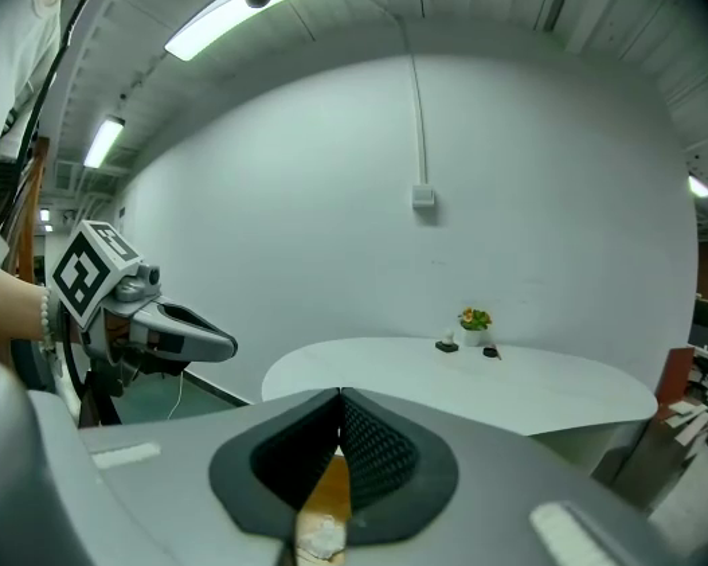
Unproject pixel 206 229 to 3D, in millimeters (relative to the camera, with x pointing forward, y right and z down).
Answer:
(1165, -994, -373)

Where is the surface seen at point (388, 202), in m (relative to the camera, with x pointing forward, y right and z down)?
(0.806, 0.145, -0.333)

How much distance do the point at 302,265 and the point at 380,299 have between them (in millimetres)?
399

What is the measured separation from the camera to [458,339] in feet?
2.45

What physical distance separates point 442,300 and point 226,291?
120.2cm

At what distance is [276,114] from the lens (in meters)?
0.94

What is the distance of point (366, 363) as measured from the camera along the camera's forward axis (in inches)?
23.02

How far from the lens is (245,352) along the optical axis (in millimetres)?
1125

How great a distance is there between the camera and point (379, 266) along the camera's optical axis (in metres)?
0.84

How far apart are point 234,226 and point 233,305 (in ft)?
1.58

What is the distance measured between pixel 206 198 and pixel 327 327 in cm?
121.8

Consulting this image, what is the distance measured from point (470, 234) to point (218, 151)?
1.61 m

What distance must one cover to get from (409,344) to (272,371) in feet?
1.61

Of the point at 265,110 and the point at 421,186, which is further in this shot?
the point at 265,110

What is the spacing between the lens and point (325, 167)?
0.87 metres

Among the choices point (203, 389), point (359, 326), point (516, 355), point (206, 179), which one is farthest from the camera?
point (203, 389)

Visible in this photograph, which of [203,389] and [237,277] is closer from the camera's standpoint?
[237,277]

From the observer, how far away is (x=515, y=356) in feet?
1.92

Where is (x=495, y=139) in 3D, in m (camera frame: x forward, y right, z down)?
(0.645, 0.580, -0.591)

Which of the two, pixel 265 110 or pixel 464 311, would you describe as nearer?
pixel 464 311

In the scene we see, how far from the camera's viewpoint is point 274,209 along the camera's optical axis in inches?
38.40

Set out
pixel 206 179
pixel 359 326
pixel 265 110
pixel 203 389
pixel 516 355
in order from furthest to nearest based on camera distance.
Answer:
1. pixel 203 389
2. pixel 206 179
3. pixel 265 110
4. pixel 359 326
5. pixel 516 355

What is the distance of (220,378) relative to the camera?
1.25 meters
